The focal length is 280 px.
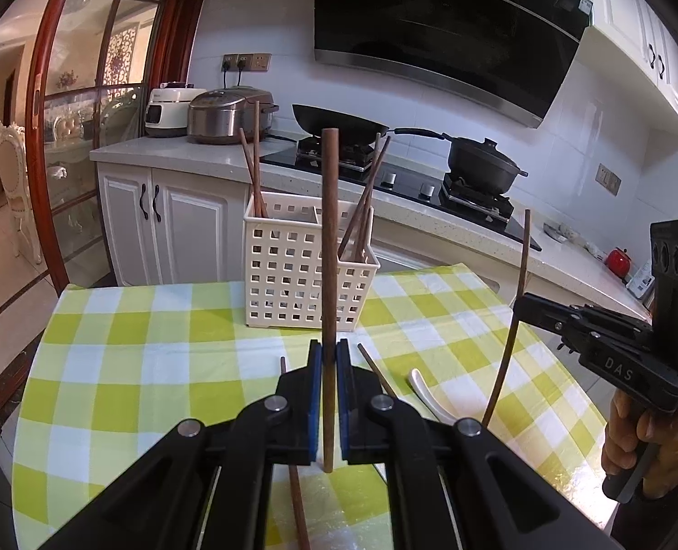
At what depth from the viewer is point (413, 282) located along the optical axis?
0.505 meters

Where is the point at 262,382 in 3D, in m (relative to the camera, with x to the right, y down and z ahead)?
(-0.080, 0.113, 0.270)

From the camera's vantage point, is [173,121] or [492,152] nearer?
[492,152]

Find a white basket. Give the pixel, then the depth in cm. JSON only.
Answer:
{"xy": [294, 271], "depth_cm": 29.1}

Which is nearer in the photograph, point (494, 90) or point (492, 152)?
point (492, 152)

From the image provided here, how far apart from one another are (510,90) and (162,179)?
1.214m

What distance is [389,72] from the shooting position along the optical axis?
0.826 metres

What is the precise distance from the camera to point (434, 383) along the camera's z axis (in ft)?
1.030

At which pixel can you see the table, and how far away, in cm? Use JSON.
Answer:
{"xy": [147, 344], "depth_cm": 26.4}

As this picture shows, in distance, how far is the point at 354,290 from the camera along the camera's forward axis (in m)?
0.320

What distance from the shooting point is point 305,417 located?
7.5cm

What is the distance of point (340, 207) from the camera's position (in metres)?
0.341

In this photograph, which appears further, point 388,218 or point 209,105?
point 209,105

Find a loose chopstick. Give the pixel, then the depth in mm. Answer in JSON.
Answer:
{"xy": [298, 503], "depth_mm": 172}

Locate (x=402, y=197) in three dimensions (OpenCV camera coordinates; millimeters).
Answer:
(151, -184, 634)

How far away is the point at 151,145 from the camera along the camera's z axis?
77.0 cm

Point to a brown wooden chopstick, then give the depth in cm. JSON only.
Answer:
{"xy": [328, 235], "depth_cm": 10.3}

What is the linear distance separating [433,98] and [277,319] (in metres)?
1.053

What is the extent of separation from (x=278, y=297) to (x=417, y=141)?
98.9 cm

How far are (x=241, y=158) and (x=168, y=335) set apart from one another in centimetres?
56.3

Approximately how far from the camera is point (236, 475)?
49 mm
